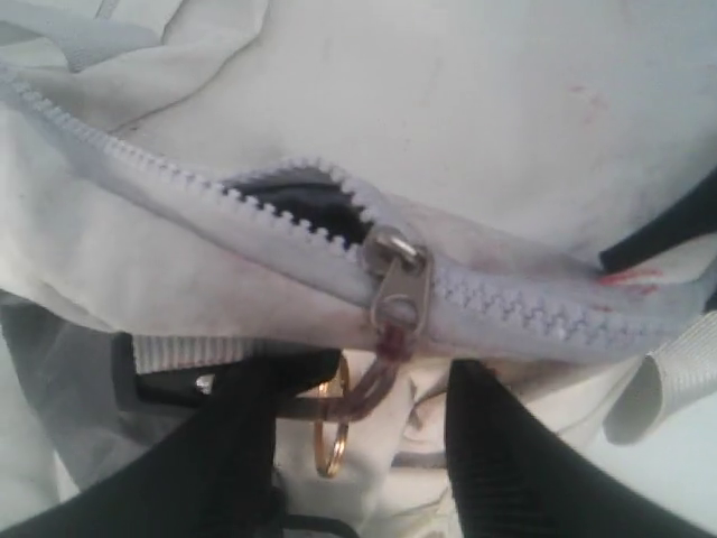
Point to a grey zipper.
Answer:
(527, 319)

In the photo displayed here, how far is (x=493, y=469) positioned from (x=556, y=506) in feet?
0.057

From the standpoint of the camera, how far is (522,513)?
0.233 feet

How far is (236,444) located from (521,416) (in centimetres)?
4.6

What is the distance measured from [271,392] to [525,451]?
0.152 ft

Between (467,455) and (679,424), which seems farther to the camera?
(679,424)

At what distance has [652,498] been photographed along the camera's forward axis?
0.897 feet

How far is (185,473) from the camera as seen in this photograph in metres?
0.073

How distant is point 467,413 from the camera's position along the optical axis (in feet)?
0.324

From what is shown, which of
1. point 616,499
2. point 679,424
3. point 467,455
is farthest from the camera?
point 679,424

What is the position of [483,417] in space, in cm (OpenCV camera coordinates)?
(2.1, 2.9, 9.2)

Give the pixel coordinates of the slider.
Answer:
(398, 294)

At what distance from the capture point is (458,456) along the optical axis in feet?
0.342

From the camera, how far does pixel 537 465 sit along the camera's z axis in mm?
78

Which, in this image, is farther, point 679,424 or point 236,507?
point 679,424

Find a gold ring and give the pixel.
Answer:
(331,435)

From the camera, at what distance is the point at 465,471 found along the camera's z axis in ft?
0.327

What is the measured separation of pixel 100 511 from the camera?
0.206 feet

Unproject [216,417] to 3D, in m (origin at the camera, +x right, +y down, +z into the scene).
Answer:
(-0.022, 0.027, 0.087)
